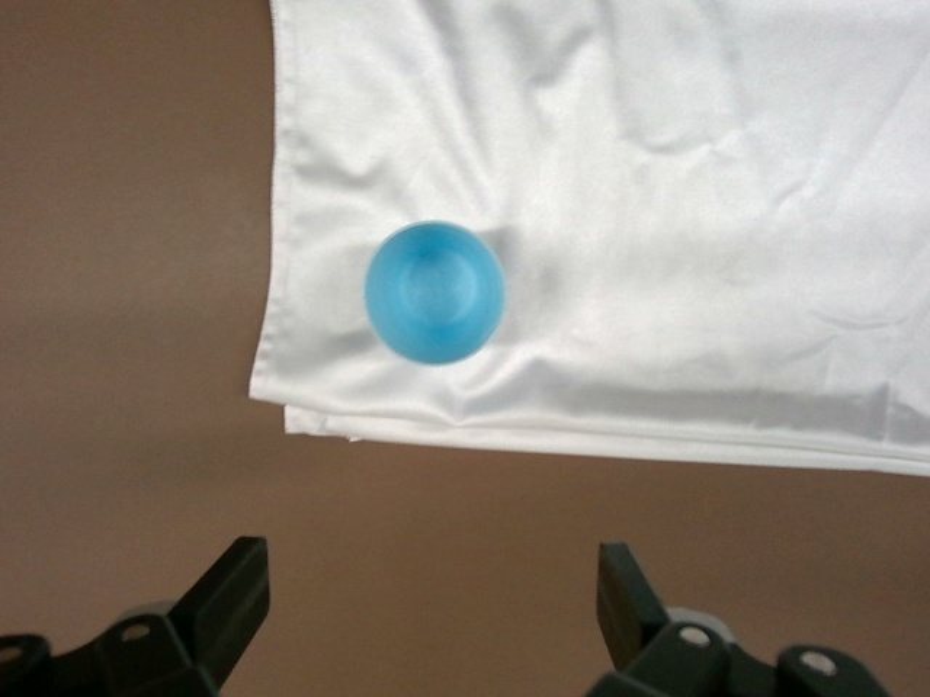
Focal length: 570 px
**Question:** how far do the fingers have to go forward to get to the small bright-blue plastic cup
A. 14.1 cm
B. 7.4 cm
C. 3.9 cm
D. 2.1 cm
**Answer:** A

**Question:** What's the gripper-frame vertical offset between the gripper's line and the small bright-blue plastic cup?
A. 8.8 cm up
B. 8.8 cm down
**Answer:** A

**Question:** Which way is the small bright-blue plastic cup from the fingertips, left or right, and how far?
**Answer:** 0.9 cm to the left

